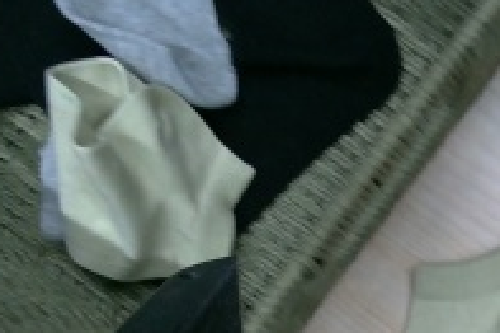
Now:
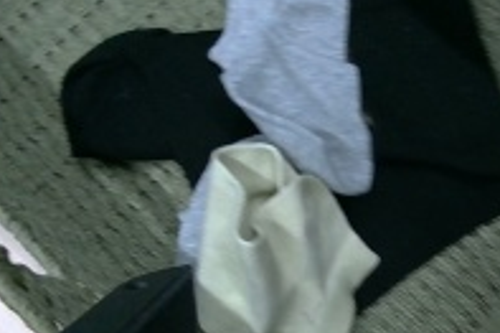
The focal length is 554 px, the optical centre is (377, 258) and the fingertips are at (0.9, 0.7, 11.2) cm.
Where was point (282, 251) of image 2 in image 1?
[139, 165]
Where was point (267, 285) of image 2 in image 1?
[122, 198]
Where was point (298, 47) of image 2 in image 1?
out of view
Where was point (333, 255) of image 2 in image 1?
[204, 171]
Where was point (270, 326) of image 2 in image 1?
[143, 248]
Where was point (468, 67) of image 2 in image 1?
out of view
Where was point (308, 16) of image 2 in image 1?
out of view
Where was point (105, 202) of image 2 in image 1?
out of view
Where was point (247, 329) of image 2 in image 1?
[120, 254]
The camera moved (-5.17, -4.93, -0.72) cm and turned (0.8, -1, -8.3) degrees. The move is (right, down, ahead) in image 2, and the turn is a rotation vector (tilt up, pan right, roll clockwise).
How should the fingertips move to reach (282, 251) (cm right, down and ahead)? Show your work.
Same point in image 1: (139, 165)
Lens distortion: small
With the camera's turn undone = (139, 165) rotated by (-0.8, 1, 8.3) degrees = (166, 141)
Disparity in x = 166 - 282 = -116 px
Pixels from centre = 166 - 377 = -211 px
Depth = (focal length * move right - pixels from centre * move ahead) / disparity = (554 * (-5.17) - (-211) * (-0.72)) / (-116) = (-2864.18 - 151.92) / (-116) = -3016.1 / (-116) = 26.0 cm
Right of the camera = (x - centre x) * depth / focal length = (282 - 377) * 26.0 / 554 = -4.5 cm
Down from the camera = (y - centre y) * depth / focal length = (251 - 258) * 26.0 / 554 = -0.3 cm
From the fingertips = (right, down, depth) - fingertips = (-4.5, -0.3, 26.0) - (0.9, 0.7, 11.2) = (-5.4, -1.0, 14.8) cm
Between the fingers? no
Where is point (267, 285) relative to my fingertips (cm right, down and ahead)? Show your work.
Same point in image 1: (122, 198)
Lens distortion: small
With the camera's turn undone = (122, 198) rotated by (-0.8, 1, 8.3) degrees = (145, 171)
Disparity in x = 145 - 267 = -122 px
Pixels from centre = 145 - 377 = -232 px
Depth = (focal length * move right - pixels from centre * move ahead) / disparity = (554 * (-5.17) - (-232) * (-0.72)) / (-122) = (-2864.18 - 167.04) / (-122) = -3031.22 / (-122) = 24.8 cm
Right of the camera = (x - centre x) * depth / focal length = (267 - 377) * 24.8 / 554 = -4.9 cm
Down from the camera = (y - centre y) * depth / focal length = (285 - 258) * 24.8 / 554 = 1.2 cm
From the fingertips = (right, down, depth) - fingertips = (-4.9, 1.2, 24.8) - (0.9, 0.7, 11.2) = (-5.8, 0.5, 13.6) cm
Between the fingers? no
